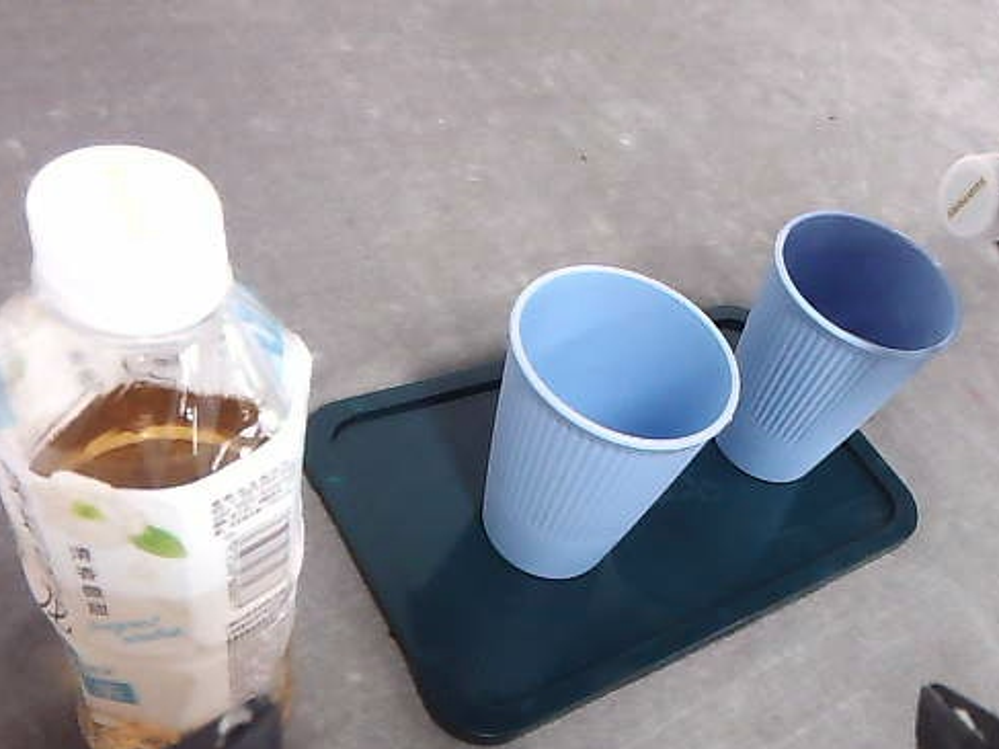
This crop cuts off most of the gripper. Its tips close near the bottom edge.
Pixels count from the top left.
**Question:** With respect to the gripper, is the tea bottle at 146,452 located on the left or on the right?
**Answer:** Left

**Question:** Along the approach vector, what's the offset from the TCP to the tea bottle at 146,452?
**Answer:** 6.1 cm

